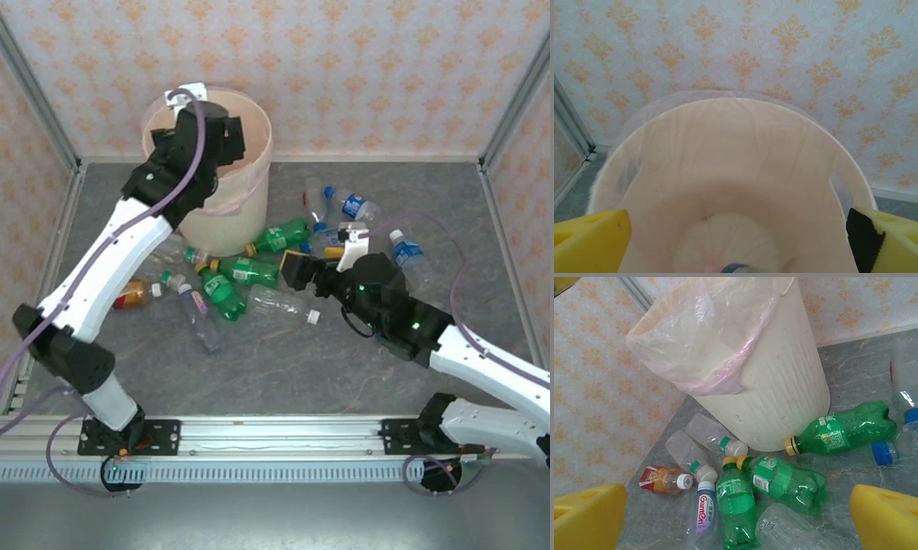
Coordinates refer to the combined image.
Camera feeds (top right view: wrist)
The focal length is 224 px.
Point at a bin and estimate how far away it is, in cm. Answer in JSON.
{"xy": [724, 142], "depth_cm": 35.4}
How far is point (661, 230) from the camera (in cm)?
35.3
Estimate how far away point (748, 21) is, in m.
0.36
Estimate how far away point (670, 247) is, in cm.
39.9
